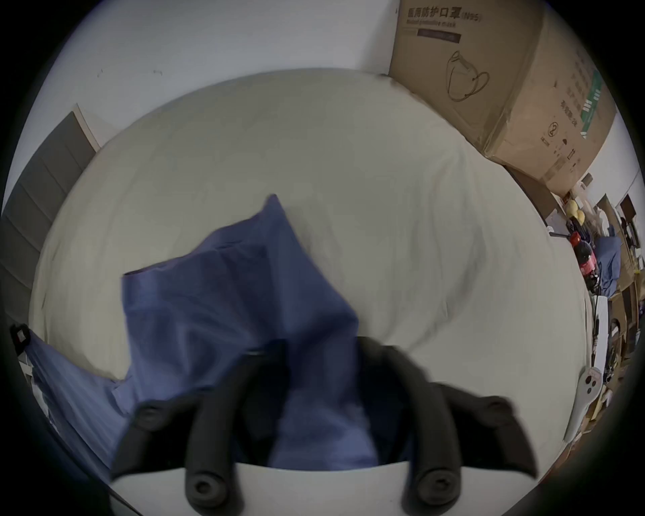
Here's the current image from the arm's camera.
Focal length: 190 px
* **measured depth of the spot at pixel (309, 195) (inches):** 6.3
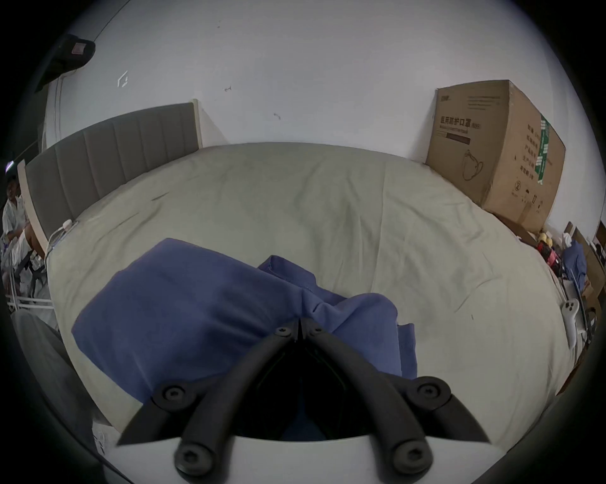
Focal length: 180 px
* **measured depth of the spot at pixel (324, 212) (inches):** 11.0
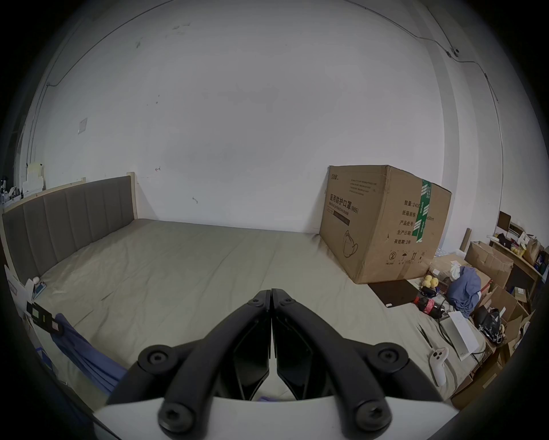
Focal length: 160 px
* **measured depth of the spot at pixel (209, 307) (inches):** 16.5
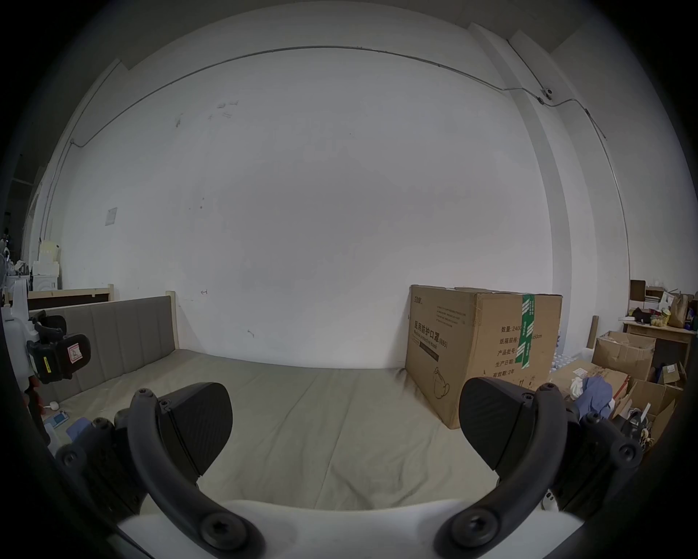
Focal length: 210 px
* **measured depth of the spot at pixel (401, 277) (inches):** 45.3
